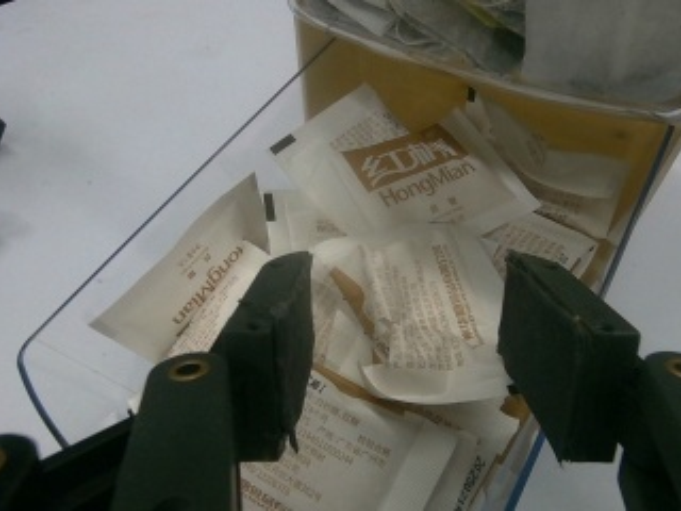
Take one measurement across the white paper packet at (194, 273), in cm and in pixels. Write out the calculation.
Physical size ~ 6.1 cm
Edges: (124, 343), (261, 209)
Size in the image = sqrt((261 - 124)**2 + (343 - 209)**2) = 192 px
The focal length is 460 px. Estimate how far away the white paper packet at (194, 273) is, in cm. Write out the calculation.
Depth = focal length * physical size / size in the image = 460 * 6.1 / 192 = 14.6 cm
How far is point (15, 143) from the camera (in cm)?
28.0
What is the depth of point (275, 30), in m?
0.376
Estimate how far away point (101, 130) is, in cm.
28.8
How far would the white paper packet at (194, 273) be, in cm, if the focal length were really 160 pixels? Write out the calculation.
Depth = focal length * physical size / size in the image = 160 * 6.1 / 192 = 5.1 cm
